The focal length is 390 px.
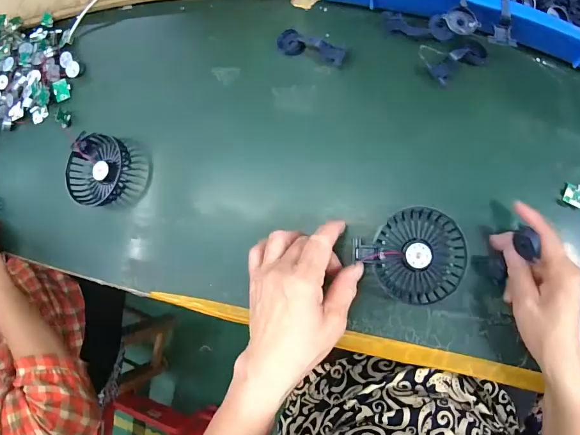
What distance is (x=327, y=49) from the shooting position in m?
0.38

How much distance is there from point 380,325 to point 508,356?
5.55 inches

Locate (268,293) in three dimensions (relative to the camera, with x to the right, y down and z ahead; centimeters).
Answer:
(-1.7, 5.9, 30.5)

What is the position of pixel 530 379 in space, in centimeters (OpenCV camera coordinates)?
(25.7, 15.5, 33.1)

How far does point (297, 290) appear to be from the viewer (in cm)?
29.2

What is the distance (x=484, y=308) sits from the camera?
346mm

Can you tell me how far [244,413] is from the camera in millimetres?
296

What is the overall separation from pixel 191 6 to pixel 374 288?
0.40 meters

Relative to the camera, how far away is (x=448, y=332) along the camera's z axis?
0.35 metres

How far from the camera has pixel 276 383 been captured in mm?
290

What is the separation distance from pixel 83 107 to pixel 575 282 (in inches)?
22.95

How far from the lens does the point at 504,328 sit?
341 mm

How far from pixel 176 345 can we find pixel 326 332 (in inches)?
39.68

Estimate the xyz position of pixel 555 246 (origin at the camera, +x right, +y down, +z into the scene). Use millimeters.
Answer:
(222, 13, 275)

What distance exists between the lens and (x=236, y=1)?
0.42 m

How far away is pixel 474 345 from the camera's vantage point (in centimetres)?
34.7
